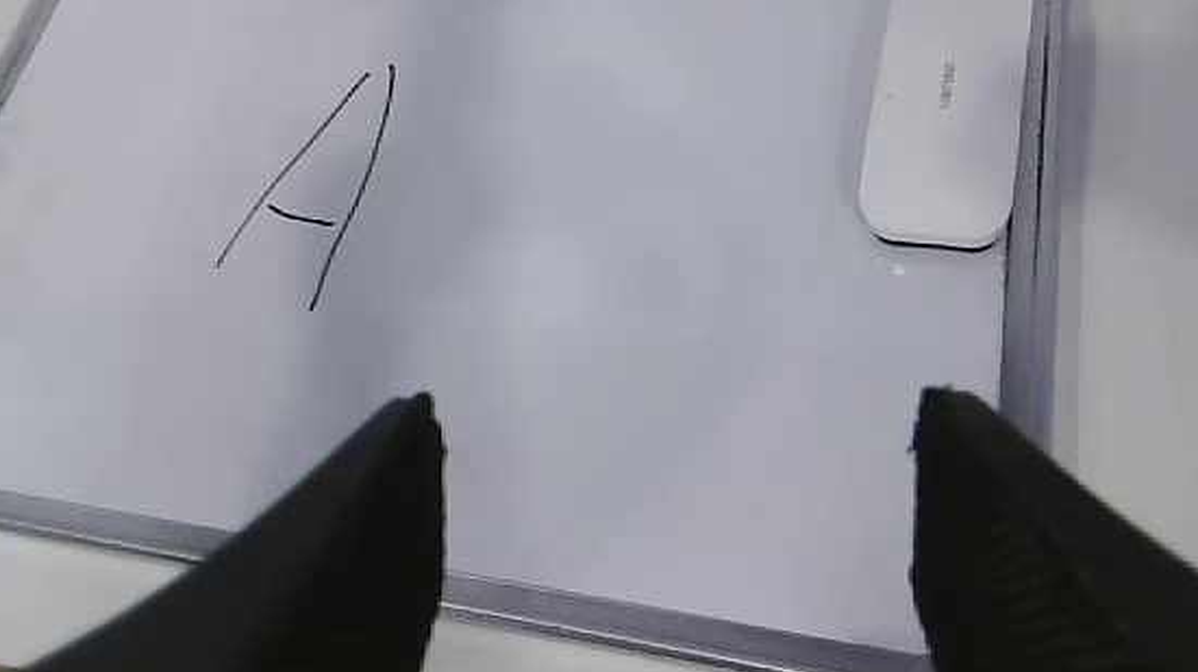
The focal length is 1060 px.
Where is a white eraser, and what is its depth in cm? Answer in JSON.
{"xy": [951, 81], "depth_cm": 45.1}
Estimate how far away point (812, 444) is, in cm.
42.5
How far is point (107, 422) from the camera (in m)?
0.51
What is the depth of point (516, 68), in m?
0.55
